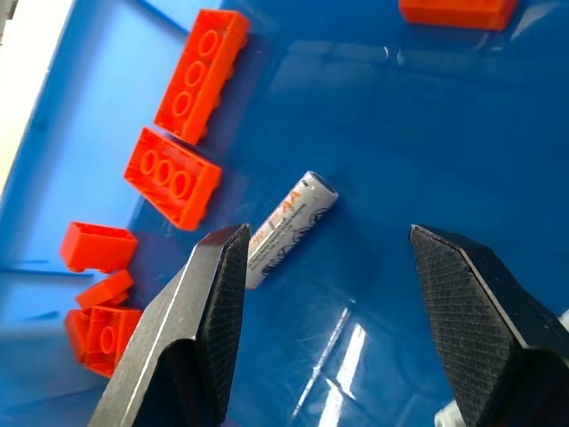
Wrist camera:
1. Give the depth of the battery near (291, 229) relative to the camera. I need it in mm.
132 millimetres
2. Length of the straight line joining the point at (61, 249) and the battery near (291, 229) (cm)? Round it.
13 centimetres
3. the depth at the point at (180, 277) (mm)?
72 millimetres
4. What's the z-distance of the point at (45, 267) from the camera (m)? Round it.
0.19 metres
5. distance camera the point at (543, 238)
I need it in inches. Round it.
4 inches
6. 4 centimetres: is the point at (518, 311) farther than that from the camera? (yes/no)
yes
